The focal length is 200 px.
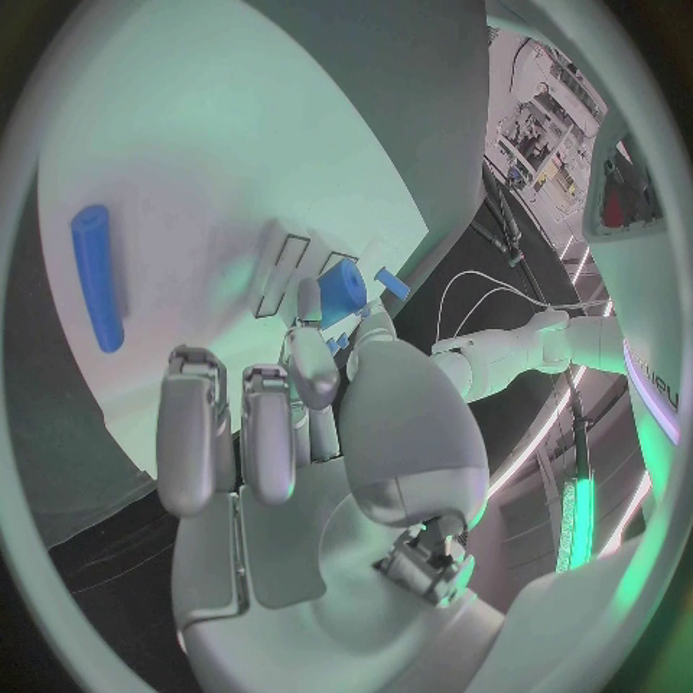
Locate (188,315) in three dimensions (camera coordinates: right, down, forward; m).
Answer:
(-0.090, -0.014, 0.095)

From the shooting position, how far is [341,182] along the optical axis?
4.18 inches

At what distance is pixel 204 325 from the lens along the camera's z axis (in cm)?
11.0

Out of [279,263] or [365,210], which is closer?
[279,263]

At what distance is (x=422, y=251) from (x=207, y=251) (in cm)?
36.4

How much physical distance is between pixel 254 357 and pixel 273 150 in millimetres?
152

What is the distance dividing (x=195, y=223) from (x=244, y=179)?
2.7 cm

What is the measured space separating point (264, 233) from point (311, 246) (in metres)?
0.030

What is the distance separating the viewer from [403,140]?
10.8 centimetres

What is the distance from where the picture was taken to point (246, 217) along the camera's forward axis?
83mm

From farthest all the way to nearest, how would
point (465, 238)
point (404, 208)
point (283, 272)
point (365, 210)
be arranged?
point (465, 238), point (404, 208), point (365, 210), point (283, 272)

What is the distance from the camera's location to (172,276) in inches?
2.84

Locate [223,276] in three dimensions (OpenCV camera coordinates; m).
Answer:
(-0.066, -0.032, 0.097)

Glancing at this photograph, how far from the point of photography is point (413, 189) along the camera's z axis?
164 millimetres

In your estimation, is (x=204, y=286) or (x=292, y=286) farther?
(x=292, y=286)

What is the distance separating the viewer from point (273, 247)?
0.103 meters

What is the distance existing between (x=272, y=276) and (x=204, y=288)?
0.134 feet

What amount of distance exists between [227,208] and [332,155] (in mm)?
60

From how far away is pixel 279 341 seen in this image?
198 millimetres

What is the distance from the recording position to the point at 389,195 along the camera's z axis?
14.6 cm

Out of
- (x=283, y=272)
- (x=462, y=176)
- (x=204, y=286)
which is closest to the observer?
(x=204, y=286)

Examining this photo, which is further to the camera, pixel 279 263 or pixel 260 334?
pixel 260 334

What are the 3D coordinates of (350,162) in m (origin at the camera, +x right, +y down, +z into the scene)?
(0.007, -0.089, 0.098)
